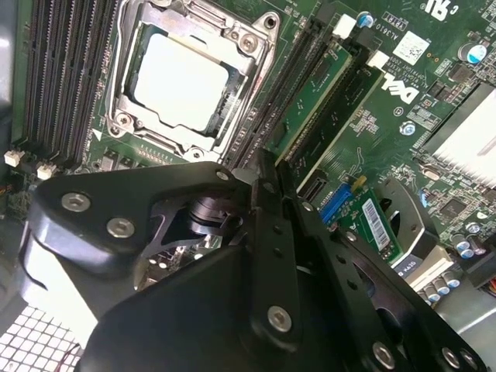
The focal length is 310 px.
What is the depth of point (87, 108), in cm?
17.8
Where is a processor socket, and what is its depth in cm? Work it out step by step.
Pixel: (183, 77)
Endpoints: (113, 68), (257, 90)
Span in pixels = sqrt((257 - 113)^2 + (90 - 68)^2) = 146 px
Physical span ≈ 7.8 cm
Depth = focal length * physical span / span in pixels = 310 * 7.8 / 146 = 16.6 cm
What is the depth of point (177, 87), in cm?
16.2
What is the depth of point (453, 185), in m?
0.185
